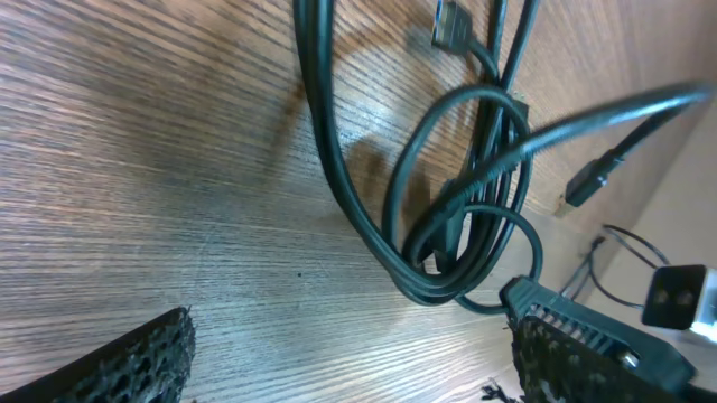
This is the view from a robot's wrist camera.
* **pixel (668, 78) depth beyond pixel (83, 223):** 32.9 cm
* **depth reading for pixel (119, 66):** 8.7 cm
* **closer to viewer pixel (304, 22) vs pixel (22, 38):** pixel (22, 38)
* **camera range to pixel (326, 274):** 17.2 cm
* **real distance pixel (326, 274) to pixel (119, 66):** 11.6 cm
* **pixel (668, 78) distance from pixel (83, 223):** 56.9 cm
* **depth reading for pixel (553, 197):** 34.1 cm
* **pixel (304, 22) to pixel (553, 197) dist:** 31.0 cm
